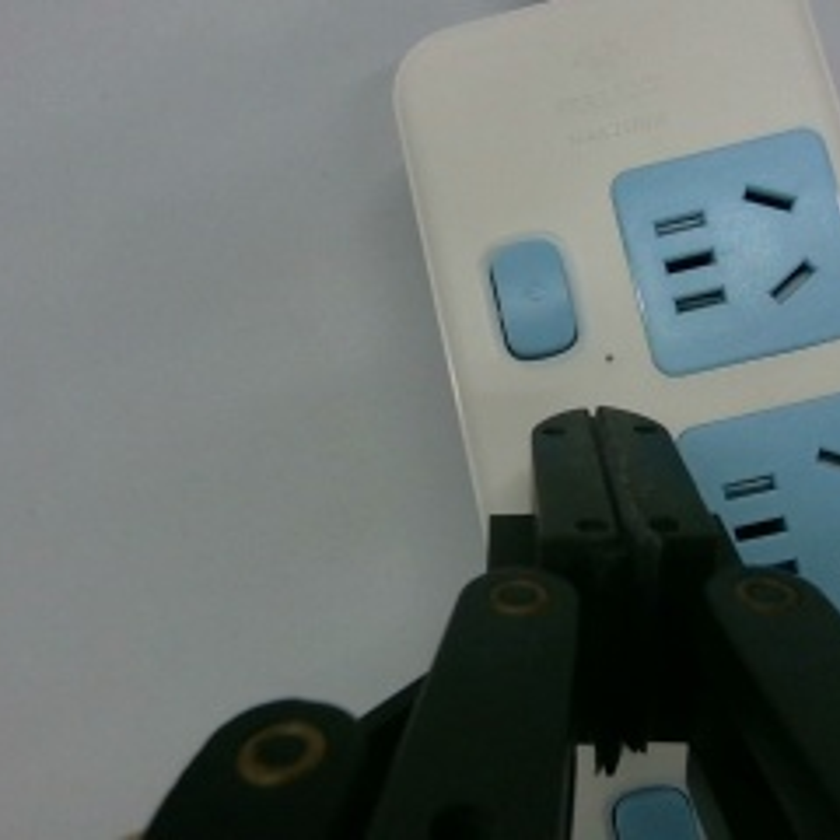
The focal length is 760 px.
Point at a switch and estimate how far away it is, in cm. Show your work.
Pixel: (530, 299)
Opposite edges: (521, 240), (545, 356)
Span in pixels = sqrt((545 - 521)^2 + (356 - 240)^2) = 118 px
Physical span ≈ 1.9 cm
Depth = focal length * physical span / span in pixels = 760 * 1.9 / 118 = 12.2 cm
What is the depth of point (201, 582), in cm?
14.7
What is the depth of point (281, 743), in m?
0.057
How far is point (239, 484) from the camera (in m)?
0.149
